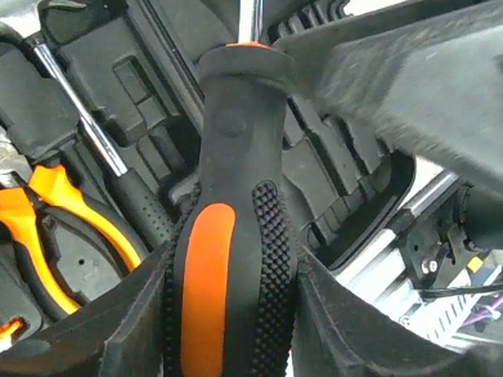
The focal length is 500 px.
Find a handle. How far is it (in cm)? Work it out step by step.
Location: (142, 207)
Endpoints: (127, 218), (155, 197)
Apparent size = √((155 − 127)² + (218 − 197)²) = 35 px
Actual size ≈ 1.9 cm
Distance = focal length × actual size ÷ apparent size = 500 × 1.9 ÷ 35 = 27.1 cm
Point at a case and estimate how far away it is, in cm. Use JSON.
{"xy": [165, 5], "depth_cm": 28.9}
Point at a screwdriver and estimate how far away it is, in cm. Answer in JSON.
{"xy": [230, 291], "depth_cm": 10.5}
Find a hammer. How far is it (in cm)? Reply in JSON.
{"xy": [7, 14], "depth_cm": 23.5}
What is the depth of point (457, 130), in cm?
9.8
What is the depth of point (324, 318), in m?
0.089
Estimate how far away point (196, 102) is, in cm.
28.3
